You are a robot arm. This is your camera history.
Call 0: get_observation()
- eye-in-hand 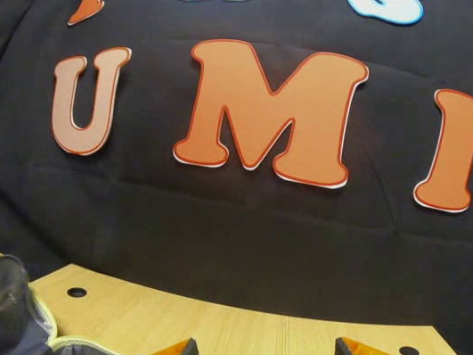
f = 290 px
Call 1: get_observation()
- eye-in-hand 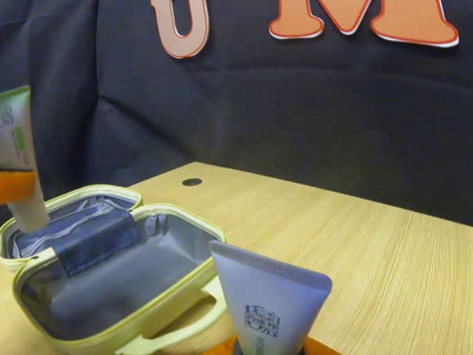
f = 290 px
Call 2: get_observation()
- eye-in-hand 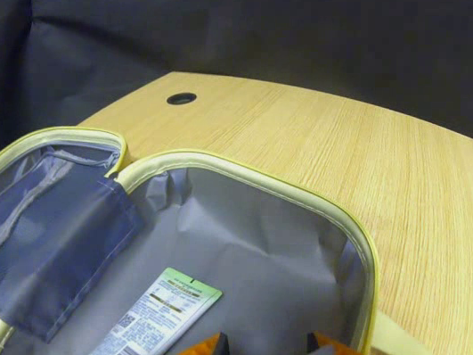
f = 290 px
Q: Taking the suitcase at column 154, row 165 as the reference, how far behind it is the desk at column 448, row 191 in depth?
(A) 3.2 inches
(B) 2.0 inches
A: B
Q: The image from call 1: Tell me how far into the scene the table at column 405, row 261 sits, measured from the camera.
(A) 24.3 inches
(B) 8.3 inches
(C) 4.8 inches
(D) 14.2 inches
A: D
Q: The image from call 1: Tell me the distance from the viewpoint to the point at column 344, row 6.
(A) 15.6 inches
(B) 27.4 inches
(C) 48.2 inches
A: A
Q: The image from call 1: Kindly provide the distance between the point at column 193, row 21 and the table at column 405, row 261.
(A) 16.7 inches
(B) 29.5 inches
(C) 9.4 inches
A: B
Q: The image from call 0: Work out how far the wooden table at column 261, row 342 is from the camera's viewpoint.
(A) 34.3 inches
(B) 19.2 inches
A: B
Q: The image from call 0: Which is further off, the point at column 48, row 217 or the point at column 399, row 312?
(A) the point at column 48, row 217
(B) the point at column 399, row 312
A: A
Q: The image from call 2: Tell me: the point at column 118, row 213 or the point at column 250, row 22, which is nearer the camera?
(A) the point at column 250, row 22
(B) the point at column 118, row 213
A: B
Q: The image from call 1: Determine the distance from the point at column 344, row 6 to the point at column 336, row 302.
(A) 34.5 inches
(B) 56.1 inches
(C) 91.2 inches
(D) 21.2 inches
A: D
